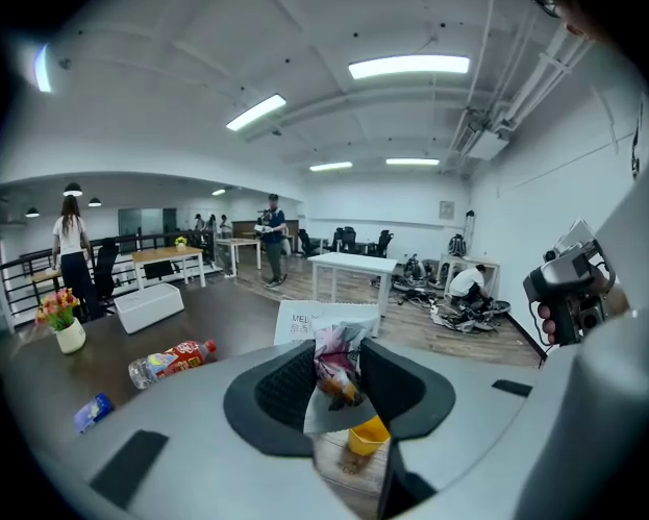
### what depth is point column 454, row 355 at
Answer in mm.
1116

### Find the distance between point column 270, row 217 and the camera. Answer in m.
2.756

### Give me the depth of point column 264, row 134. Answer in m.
3.259

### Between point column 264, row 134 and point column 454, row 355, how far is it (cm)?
539.2

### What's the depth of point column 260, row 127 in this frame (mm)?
3072

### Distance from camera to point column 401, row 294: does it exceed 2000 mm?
yes

